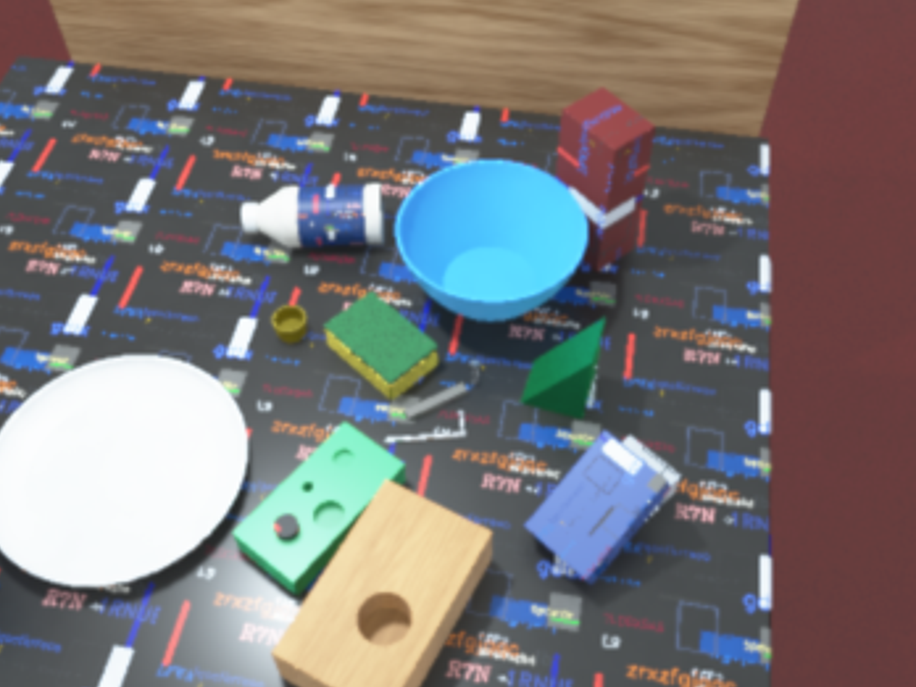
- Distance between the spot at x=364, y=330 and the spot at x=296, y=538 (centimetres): 22
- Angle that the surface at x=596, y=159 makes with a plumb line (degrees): 0
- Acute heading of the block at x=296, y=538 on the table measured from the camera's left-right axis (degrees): 51
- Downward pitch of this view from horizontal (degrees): 54
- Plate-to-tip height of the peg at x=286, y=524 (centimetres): 1
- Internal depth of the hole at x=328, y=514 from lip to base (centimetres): 1
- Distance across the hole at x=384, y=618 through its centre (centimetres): 4
